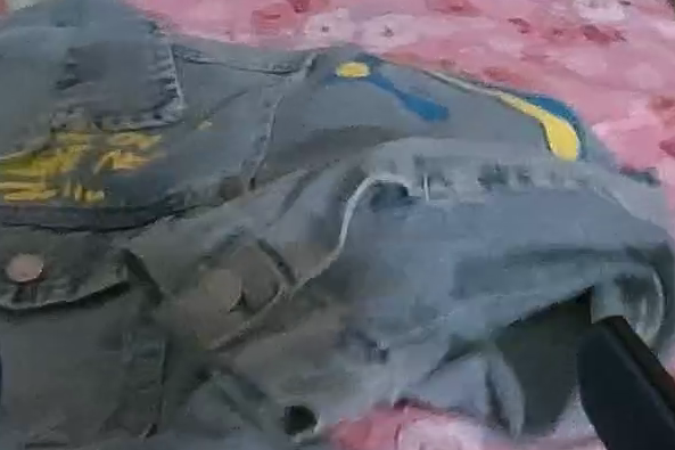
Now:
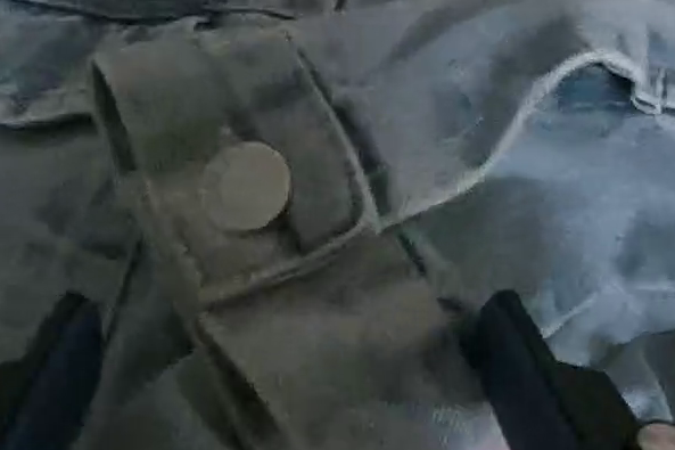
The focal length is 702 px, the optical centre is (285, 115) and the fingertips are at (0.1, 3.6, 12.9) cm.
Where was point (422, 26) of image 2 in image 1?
[294, 189]
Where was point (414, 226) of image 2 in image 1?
[312, 287]
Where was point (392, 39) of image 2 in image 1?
[280, 200]
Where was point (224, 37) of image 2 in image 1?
[190, 220]
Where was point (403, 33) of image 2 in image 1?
[285, 195]
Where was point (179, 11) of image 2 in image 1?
[156, 215]
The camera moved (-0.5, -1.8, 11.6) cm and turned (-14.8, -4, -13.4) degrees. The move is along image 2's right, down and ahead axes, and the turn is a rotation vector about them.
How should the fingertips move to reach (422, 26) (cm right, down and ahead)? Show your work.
Match in image 1: (294, 189)
Lens distortion: small
Corrected for the turn = (294, 189) rotated by (14.8, 4, 13.4) degrees = (347, 14)
Disparity in x = 347 - 422 = -75 px
Pixels from centre = 347 - 285 = 62 px
Depth = (focal length * move right - pixels from centre * move ahead) / disparity = (702 * (-0.5) - 62 * 11.6) / (-75) = (-351 - 719.2) / (-75) = -1070.2 / (-75) = 14.3 cm
Right of the camera = (x - centre x) * depth / focal length = (422 - 285) * 14.3 / 702 = 2.8 cm
Down from the camera = (y - centre y) * depth / focal length = (26 - 115) * 14.3 / 702 = -1.8 cm
Offset = (right, down, depth) - fingertips = (2.8, -1.8, 14.3) - (0.1, 3.6, 12.9) = (2.7, -5.4, 1.4) cm
Is that point where the fingertips would close? no
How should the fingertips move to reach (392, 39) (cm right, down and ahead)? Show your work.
Match in image 1: (280, 200)
Lens distortion: small
Corrected for the turn = (280, 200) rotated by (14.8, 4, 13.4) degrees = (331, 22)
Disparity in x = 331 - 392 = -61 px
Pixels from centre = 331 - 285 = 46 px
Depth = (focal length * move right - pixels from centre * move ahead) / disparity = (702 * (-0.5) - 46 * 11.6) / (-61) = (-351 - 533.6) / (-61) = -884.6 / (-61) = 14.5 cm
Right of the camera = (x - centre x) * depth / focal length = (392 - 285) * 14.5 / 702 = 2.2 cm
Down from the camera = (y - centre y) * depth / focal length = (39 - 115) * 14.5 / 702 = -1.6 cm
Offset = (right, down, depth) - fingertips = (2.2, -1.6, 14.5) - (0.1, 3.6, 12.9) = (2.1, -5.2, 1.6) cm
Is that point where the fingertips would close? no
